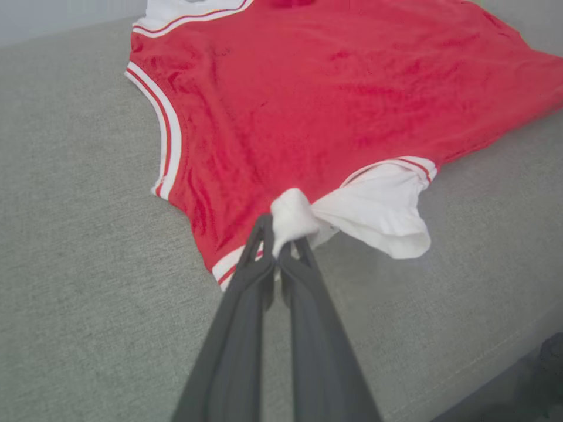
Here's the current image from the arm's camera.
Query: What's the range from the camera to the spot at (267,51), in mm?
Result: Around 300 millimetres.
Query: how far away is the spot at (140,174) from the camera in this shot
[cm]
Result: Around 22.5 centimetres.
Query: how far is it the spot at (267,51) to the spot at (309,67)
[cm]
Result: Around 5.2 centimetres.
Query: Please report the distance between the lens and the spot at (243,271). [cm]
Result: Around 8.0 centimetres.
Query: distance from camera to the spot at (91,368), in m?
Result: Around 0.170 metres.
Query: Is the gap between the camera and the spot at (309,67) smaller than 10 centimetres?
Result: No.
